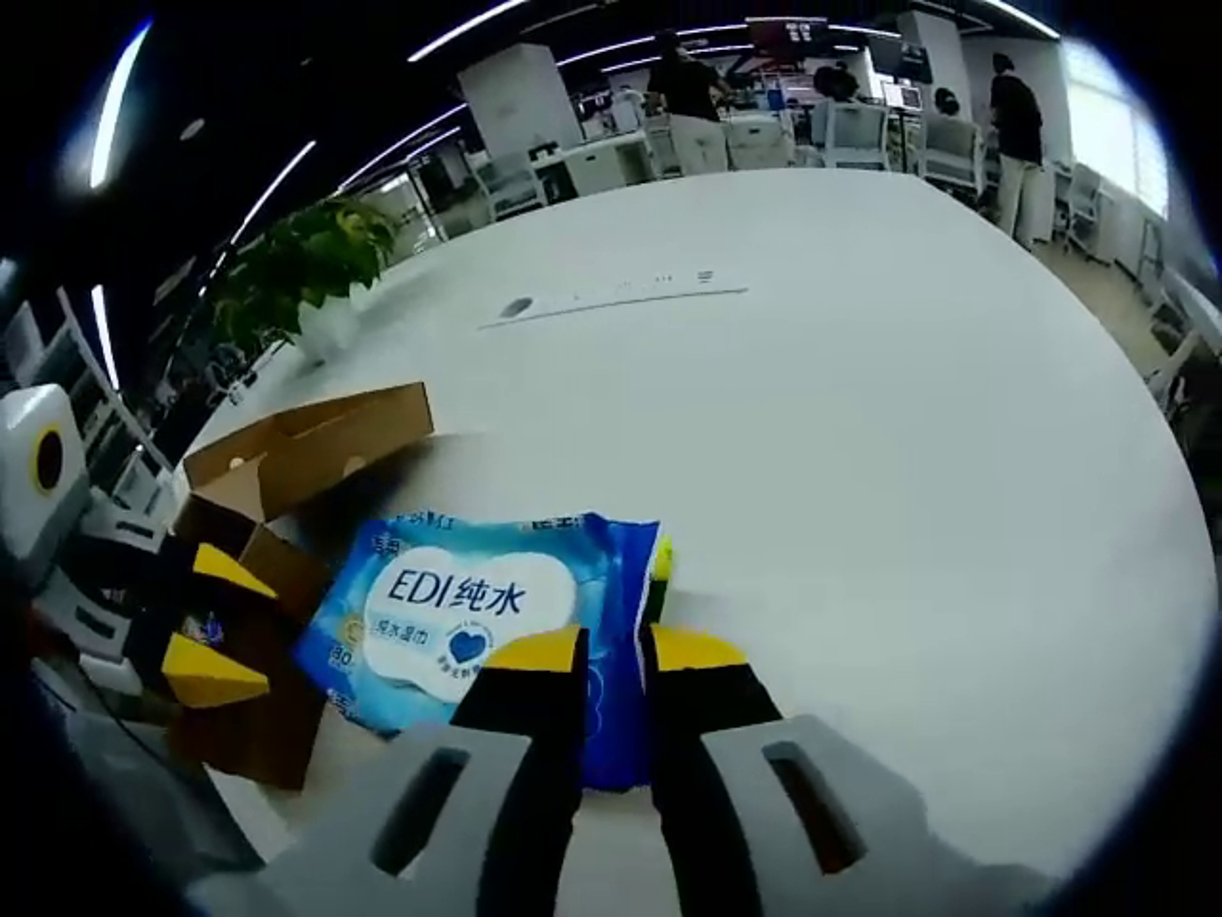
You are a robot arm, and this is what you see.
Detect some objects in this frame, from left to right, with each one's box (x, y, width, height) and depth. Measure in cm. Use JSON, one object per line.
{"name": "white office chair", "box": [472, 153, 74, 69], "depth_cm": 262.4}
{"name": "white office chair", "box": [565, 145, 61, 52], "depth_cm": 242.7}
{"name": "white office chair", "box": [643, 115, 39, 65], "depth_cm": 224.7}
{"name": "white office chair", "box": [727, 118, 69, 52], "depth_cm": 190.3}

